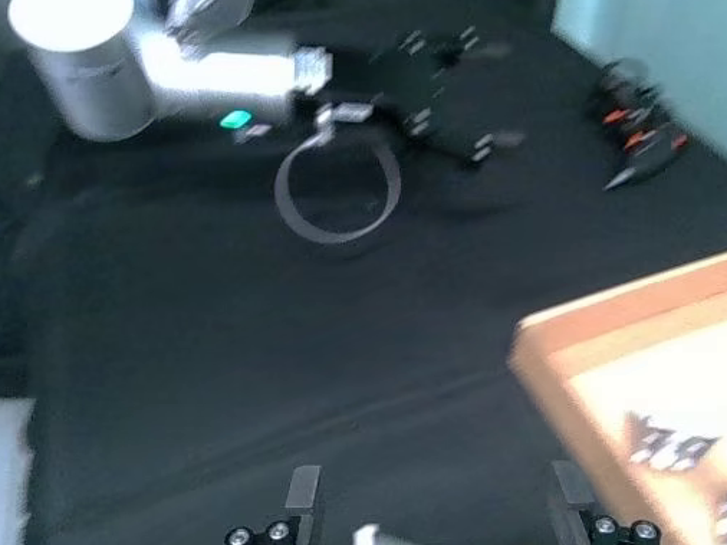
Q1. camera distance: point column 7, row 377 less than point column 381, row 58?
A1. No

Q2. In this photo, does point column 96, row 40 lie less than 60 cm from the point the shot was taken from?
A2. Yes

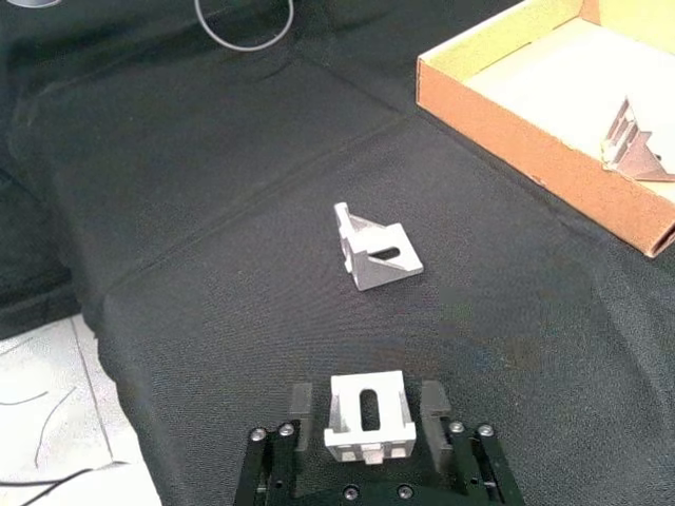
Q3. camera distance: point column 184, row 186 less than point column 167, row 441?
A3. No

Q4. In this photo, does point column 416, row 122 lie less than 15 cm from the point the shot was taken from?
A4. No

